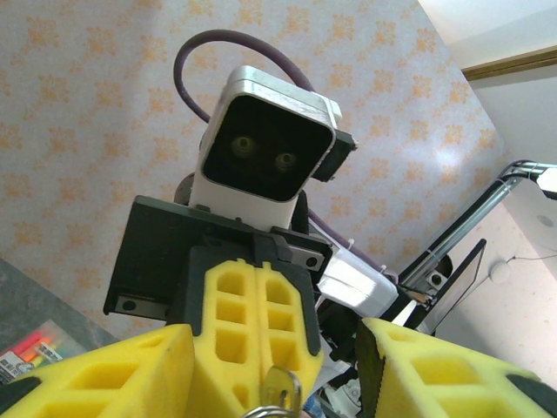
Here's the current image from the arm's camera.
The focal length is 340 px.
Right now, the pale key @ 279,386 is 2.2 centimetres from the gripper tips.
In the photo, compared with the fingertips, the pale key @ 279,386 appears lower.
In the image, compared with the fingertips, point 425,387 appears lower.
